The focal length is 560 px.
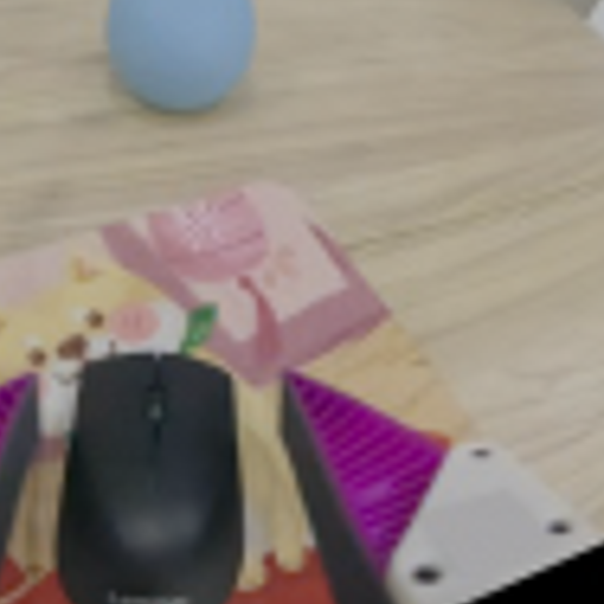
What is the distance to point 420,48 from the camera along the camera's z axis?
42.0 centimetres

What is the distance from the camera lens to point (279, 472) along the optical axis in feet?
0.684

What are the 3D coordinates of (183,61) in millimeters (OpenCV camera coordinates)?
(-58, -122, 262)

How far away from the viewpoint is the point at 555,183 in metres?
0.356

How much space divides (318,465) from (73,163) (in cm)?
22.0

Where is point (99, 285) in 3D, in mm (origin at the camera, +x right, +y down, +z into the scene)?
(-86, -5, 232)

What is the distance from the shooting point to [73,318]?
0.220 m

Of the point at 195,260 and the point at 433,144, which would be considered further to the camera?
the point at 433,144

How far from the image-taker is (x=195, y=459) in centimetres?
17.1

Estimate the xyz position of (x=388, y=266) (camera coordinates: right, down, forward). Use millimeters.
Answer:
(44, -16, 281)

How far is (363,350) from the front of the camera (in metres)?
0.247

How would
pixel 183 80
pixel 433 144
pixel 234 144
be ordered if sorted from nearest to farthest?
pixel 183 80 → pixel 234 144 → pixel 433 144

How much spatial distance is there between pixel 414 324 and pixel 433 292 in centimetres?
2.4

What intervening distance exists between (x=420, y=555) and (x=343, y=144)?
275mm

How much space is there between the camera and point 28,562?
16.4 centimetres

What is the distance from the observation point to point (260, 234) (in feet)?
0.880

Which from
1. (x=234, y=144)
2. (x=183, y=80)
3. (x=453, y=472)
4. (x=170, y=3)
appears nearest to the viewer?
(x=453, y=472)

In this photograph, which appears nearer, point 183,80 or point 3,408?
point 3,408

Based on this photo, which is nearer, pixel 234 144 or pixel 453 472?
pixel 453 472

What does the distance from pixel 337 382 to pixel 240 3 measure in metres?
0.194

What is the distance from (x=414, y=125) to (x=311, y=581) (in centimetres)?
27.9

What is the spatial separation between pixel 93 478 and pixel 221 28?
0.219 meters

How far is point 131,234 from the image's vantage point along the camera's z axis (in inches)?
9.86
